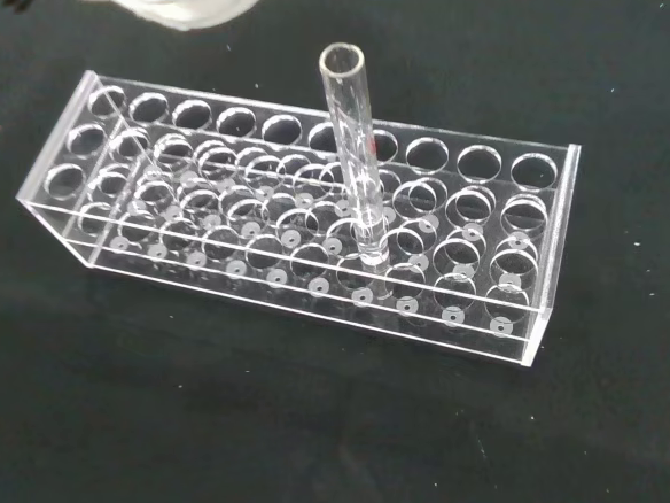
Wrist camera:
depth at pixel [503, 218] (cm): 37
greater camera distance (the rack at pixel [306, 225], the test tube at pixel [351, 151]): rack
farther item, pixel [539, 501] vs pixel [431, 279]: pixel [431, 279]
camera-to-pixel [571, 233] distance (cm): 37
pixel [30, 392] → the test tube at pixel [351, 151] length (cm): 21
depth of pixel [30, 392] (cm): 36
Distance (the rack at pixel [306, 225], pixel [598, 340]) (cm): 16
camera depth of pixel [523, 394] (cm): 33
